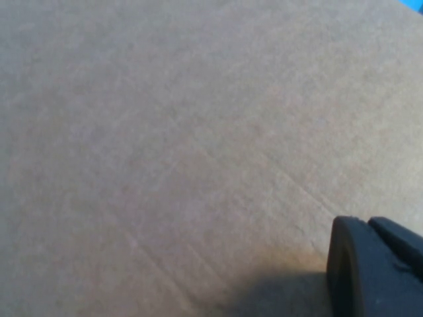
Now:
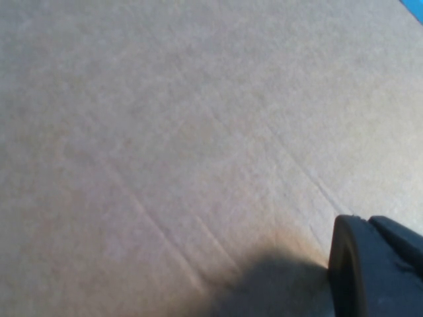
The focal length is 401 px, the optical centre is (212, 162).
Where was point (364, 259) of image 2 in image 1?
on the gripper
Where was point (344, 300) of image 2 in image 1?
on the gripper
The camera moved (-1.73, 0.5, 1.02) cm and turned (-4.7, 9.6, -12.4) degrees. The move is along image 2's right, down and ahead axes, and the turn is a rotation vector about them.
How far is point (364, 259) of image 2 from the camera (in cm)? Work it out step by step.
Same point in image 1: it moves with the camera, so can't triangulate
Estimated depth: about 9.1 cm
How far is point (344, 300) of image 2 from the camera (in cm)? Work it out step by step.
Same point in image 1: it moves with the camera, so can't triangulate
Estimated depth: about 10.3 cm
